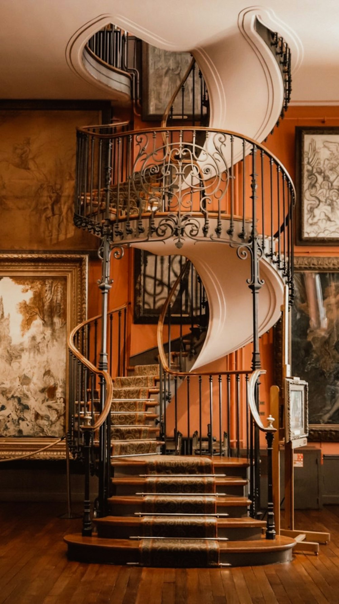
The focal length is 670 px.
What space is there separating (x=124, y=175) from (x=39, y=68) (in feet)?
5.22

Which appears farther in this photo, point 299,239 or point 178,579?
point 299,239

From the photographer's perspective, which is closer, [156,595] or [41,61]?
[156,595]

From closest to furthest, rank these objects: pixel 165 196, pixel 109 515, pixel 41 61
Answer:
pixel 109 515
pixel 165 196
pixel 41 61

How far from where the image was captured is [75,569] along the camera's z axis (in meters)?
4.68

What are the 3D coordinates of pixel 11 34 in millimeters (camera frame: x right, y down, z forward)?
(-1673, -2823, 7133)

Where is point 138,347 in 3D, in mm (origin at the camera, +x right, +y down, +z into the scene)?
(-367, 536, 7891)

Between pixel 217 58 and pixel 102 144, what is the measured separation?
4.97ft

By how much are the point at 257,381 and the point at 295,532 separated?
1271 millimetres

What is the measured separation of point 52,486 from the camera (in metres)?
7.60

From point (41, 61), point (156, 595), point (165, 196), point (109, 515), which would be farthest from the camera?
point (41, 61)

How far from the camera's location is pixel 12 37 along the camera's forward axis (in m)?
7.18

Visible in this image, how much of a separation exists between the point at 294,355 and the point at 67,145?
3.76m

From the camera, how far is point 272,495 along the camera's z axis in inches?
207

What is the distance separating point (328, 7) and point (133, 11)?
190 cm

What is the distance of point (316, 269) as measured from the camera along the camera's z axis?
809cm

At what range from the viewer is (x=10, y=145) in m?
8.30

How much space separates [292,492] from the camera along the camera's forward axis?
554 cm

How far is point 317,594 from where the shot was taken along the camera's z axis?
13.5 ft

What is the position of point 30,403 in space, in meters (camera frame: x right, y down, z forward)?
(-1.60, 1.16, 7.75)

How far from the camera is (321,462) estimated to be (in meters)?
7.49

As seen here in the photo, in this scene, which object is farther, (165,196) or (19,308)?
(19,308)

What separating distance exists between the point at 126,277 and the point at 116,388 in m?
1.76
